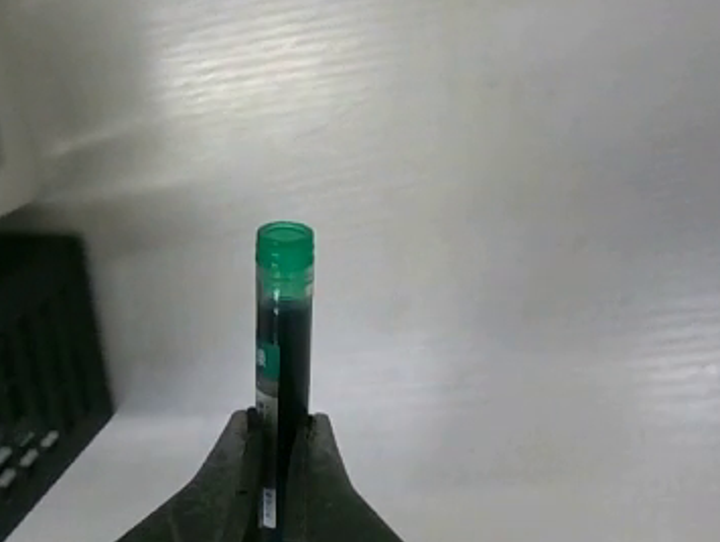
<question>What distance is the surface at 558,419 from the camera at?
(A) 59 millimetres
(B) 278 millimetres
(C) 129 millimetres</question>
<answer>B</answer>
<question>need distance the surface at 408,305 to the thin green pen @ 282,301
(A) 302 millimetres
(B) 149 millimetres
(C) 613 millimetres
(D) 1246 millimetres</question>
<answer>B</answer>
<question>How far is the surface at 408,305 from where the picture was taken?
(A) 273 millimetres
(B) 145 millimetres</question>
<answer>A</answer>
<question>Range to the thin green pen @ 282,301?
(A) 249 millimetres
(B) 65 millimetres
(C) 33 millimetres
(D) 127 millimetres</question>
<answer>D</answer>
<question>quick q: the surface at 112,100 under 100 millimetres from the cam?
(A) Yes
(B) No</question>
<answer>B</answer>
